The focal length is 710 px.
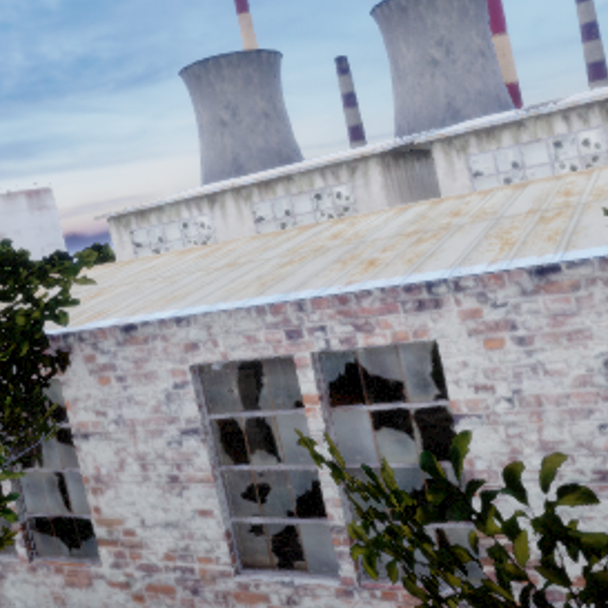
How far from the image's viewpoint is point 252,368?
44.1 feet

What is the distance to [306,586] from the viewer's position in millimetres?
10066

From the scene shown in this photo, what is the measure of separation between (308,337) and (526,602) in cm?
636

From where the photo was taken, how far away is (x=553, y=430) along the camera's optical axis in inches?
316

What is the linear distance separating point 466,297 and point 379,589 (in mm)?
4085

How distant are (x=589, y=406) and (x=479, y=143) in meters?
23.4

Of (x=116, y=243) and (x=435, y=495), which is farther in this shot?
(x=116, y=243)

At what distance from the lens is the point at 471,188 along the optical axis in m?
30.0

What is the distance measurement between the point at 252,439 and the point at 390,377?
6195 mm

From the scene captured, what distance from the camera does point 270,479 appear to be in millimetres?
13794

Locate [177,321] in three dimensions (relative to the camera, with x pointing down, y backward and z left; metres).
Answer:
(0.23, -10.16, 1.80)

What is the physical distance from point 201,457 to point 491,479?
4156mm

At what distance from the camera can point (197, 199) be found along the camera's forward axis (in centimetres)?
3657

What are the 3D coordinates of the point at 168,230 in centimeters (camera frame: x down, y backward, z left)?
(-462, -4376, 837)

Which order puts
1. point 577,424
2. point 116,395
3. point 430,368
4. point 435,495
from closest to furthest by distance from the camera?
point 435,495, point 577,424, point 116,395, point 430,368

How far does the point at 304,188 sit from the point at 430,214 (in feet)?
71.1

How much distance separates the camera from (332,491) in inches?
376

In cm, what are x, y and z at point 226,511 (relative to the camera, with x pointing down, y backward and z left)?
(296, -1062, 113)

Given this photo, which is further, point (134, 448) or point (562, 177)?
point (562, 177)

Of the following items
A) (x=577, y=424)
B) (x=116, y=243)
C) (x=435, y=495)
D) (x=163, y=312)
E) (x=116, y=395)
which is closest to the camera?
(x=435, y=495)

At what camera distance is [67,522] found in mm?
14211

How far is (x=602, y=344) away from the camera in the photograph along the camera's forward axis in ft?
24.8
